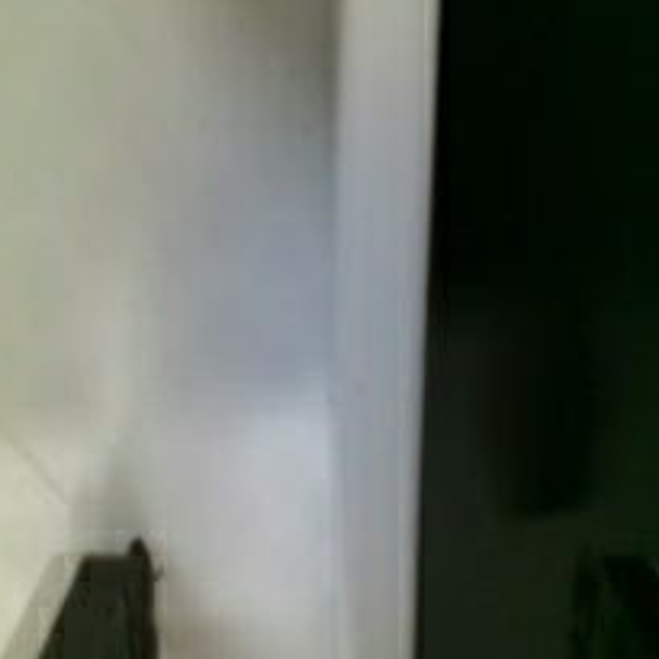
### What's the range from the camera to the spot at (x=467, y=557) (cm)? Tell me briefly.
8.6 cm or so.

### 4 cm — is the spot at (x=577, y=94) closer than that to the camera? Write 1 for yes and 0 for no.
0

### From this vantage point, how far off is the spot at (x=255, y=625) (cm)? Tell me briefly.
Somewhere near 8.4 cm.

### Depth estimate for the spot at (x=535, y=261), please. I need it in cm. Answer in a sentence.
The camera is 7.5 cm from the spot at (x=535, y=261).

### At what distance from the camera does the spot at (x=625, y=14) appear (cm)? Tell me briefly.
Approximately 6.8 cm.

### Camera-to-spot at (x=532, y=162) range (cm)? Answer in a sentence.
The depth is 7.2 cm.

